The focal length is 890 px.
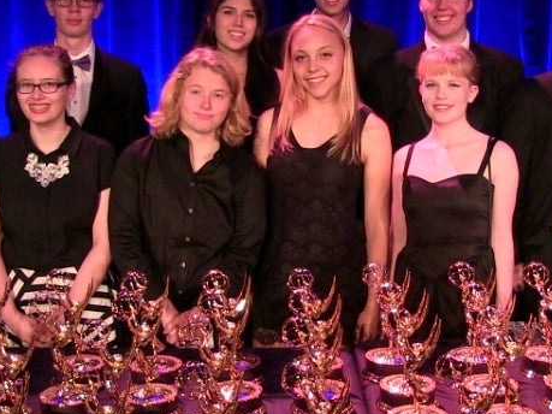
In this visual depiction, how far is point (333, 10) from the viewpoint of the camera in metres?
3.87

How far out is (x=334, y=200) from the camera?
118 inches

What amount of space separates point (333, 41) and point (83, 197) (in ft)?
3.17

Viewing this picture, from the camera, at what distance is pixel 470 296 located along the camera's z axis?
2.20m

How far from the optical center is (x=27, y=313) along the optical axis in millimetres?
2811

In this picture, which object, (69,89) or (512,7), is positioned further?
(512,7)

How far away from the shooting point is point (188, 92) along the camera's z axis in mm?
2847

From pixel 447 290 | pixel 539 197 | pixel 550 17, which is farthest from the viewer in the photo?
pixel 550 17

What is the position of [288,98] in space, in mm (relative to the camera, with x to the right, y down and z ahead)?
(42, -376, 3088)

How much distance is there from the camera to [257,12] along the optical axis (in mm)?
3462

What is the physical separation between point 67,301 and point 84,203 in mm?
816

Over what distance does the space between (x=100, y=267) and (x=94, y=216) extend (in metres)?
0.17

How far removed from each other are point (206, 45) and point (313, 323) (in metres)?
1.79

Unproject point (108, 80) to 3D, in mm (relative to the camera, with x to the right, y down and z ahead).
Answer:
(-697, -531, 3790)

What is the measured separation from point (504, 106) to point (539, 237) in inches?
23.1

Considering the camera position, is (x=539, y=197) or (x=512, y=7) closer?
(x=539, y=197)

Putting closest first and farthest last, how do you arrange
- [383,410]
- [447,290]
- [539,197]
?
[383,410] < [447,290] < [539,197]

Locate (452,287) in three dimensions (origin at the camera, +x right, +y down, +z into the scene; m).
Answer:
(0.56, 0.25, 2.79)

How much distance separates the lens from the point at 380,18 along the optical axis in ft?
16.4

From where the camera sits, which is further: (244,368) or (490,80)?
(490,80)

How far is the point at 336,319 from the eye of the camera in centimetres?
215

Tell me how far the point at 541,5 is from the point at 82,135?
10.1ft

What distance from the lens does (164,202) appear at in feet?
9.47
